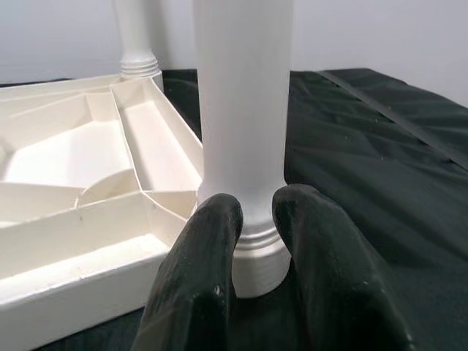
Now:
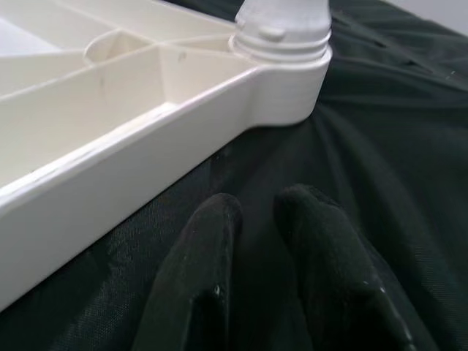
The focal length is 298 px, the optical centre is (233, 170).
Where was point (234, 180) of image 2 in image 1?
hidden
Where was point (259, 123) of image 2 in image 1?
hidden
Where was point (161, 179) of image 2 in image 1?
hidden
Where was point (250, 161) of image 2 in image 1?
hidden
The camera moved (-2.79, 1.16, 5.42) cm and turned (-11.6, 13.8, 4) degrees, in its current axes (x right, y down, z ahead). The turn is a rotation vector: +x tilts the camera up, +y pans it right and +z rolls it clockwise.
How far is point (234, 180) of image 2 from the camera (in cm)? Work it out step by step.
Match in image 1: hidden, so can't triangulate
Estimated depth ≈ 14.1 cm
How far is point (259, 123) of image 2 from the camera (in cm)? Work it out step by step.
Match in image 1: hidden, so can't triangulate
Estimated depth ≈ 16.9 cm
